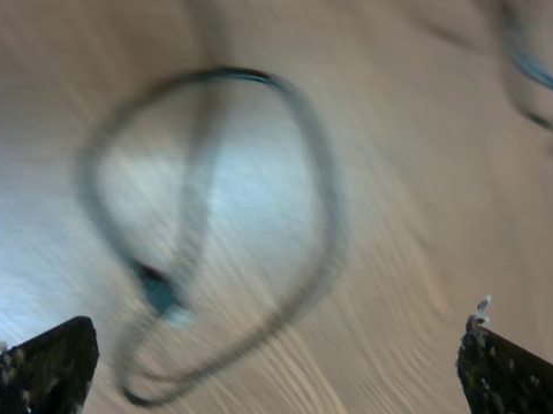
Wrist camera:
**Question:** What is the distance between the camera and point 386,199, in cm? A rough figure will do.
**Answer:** 26

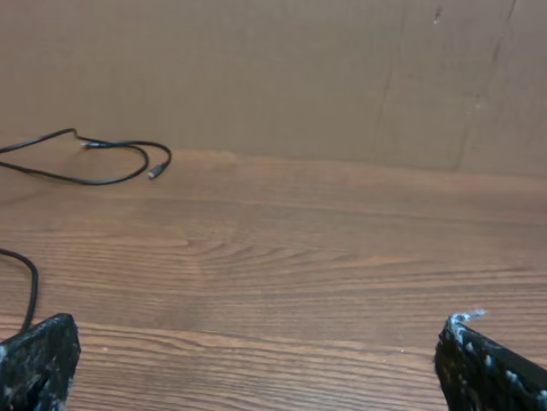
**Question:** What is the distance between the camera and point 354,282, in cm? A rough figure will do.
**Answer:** 36

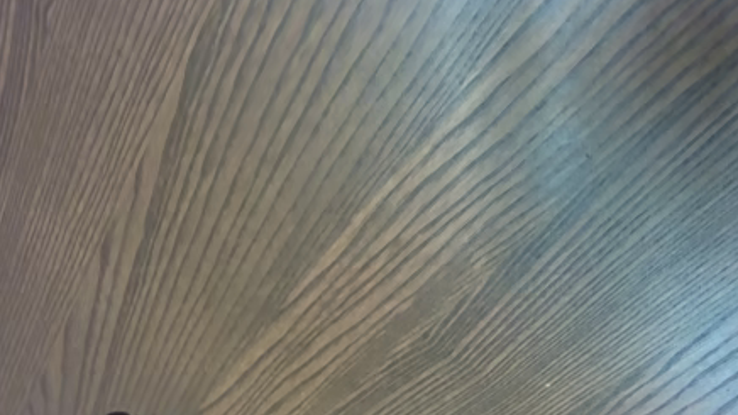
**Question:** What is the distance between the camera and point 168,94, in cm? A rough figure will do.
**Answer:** 32

